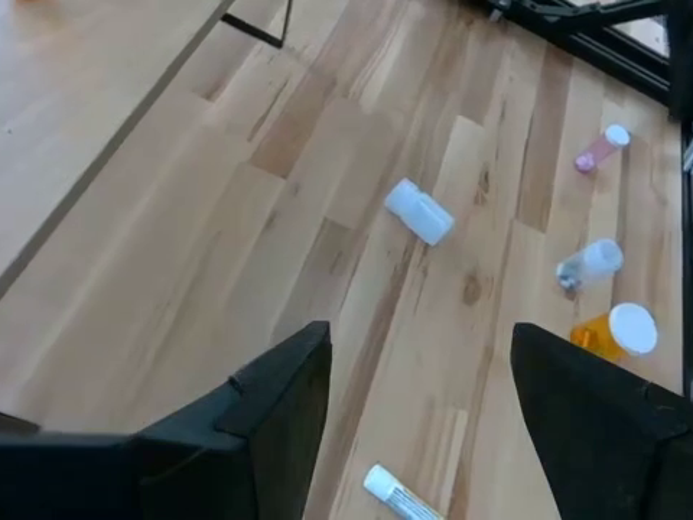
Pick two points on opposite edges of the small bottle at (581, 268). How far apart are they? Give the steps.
Actual size ≈ 6.8 cm
Endpoints: (558, 280), (620, 249)
Apparent size = sqrt((620 - 558)^2 + (280 - 249)^2) = 69 px
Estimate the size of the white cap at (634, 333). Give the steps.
Actual size ≈ 4.5 cm
Endpoints: (625, 303), (641, 354)
Apparent size = sqrt((641 - 625)^2 + (354 - 303)^2) = 53 px
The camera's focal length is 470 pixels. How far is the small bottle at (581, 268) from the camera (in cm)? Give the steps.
Distance = focal length * actual size / apparent size = 470 * 6.8 / 69 = 46.3 cm
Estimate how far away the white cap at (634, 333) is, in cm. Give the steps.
Distance = focal length * actual size / apparent size = 470 * 4.5 / 53 = 39.9 cm
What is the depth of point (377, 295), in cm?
41.0
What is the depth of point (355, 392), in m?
0.37
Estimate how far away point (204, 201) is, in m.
0.39
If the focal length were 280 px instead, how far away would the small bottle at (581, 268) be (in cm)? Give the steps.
Distance = focal length * actual size / apparent size = 280 * 6.8 / 69 = 27.6 cm
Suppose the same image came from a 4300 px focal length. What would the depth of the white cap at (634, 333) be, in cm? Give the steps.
Distance = focal length * actual size / apparent size = 4300 * 4.5 / 53 = 365.1 cm
